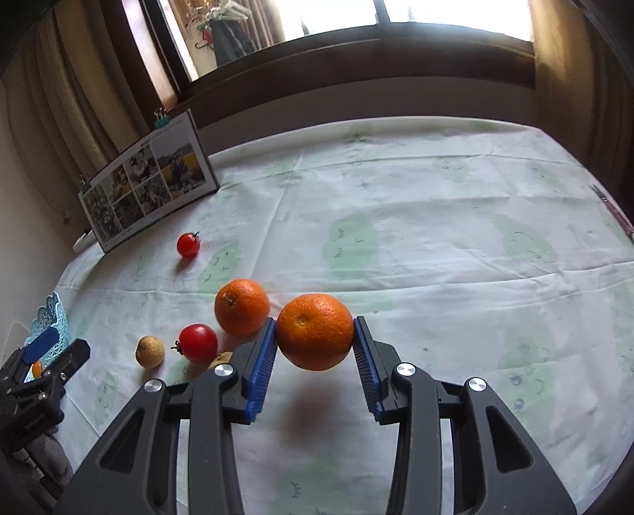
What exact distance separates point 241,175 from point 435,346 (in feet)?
1.131

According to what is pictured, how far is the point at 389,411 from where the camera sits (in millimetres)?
62

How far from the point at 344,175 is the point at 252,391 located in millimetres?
250

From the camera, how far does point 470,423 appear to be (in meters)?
0.050

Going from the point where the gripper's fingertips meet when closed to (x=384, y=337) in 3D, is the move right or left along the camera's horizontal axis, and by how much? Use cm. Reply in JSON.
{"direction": "right", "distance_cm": 4.0}

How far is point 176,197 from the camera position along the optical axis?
0.339 metres

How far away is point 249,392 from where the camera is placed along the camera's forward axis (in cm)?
7.0

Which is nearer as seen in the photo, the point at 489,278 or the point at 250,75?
the point at 489,278

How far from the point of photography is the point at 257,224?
0.248m

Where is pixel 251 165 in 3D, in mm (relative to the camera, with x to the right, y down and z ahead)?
(-104, -156, 365)

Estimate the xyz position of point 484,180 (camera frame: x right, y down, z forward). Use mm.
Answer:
(181, -87, 203)

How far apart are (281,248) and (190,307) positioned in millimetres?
100

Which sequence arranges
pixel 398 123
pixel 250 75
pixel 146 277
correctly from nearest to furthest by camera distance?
pixel 146 277 → pixel 398 123 → pixel 250 75

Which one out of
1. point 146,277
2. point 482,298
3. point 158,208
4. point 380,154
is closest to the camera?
point 482,298

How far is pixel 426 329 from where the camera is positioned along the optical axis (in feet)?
0.427

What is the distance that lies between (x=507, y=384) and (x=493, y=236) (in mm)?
117

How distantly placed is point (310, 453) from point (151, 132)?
0.440 metres

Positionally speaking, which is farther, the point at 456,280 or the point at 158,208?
the point at 158,208

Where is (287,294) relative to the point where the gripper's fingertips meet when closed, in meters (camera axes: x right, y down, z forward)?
(-0.022, -0.012, 0.048)

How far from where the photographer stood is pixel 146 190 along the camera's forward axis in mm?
323

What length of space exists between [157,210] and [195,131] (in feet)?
0.483

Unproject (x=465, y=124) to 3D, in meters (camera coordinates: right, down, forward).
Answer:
(0.239, -0.217, 0.287)

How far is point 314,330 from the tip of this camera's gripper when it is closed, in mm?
26

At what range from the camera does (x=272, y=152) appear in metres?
0.369

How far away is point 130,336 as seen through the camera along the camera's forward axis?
18.9 centimetres

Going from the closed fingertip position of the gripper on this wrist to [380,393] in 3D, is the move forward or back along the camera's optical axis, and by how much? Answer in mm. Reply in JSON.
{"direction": "back", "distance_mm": 58}
